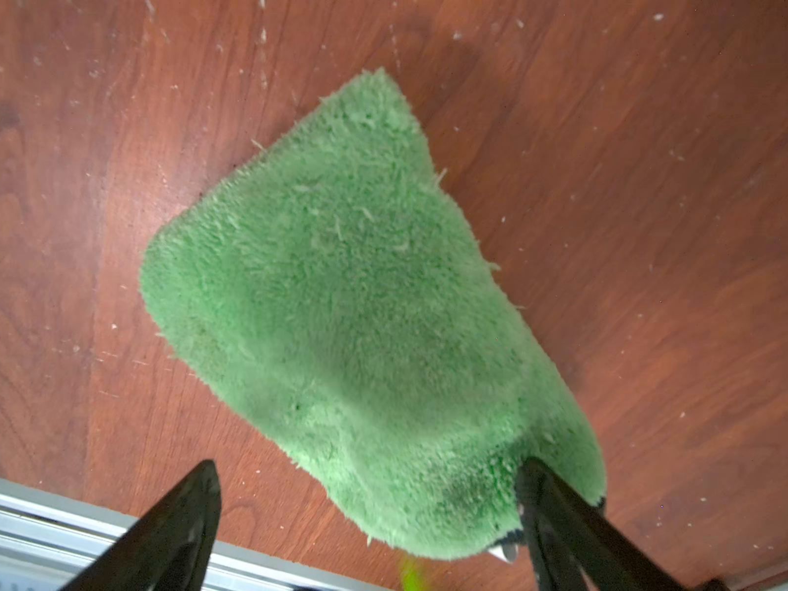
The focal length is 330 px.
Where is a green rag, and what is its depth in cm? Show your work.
Location: (326, 300)
Opposite edges: (251, 160), (473, 553)
Size in pixels = √((473 − 251)² + (553 − 160)²) = 451 px
Physical size ≈ 12.4 cm
Depth = focal length × physical size / size in pixels = 330 × 12.4 / 451 = 9.1 cm
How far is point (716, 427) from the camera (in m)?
0.170
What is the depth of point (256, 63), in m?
0.101
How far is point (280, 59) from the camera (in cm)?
10.0
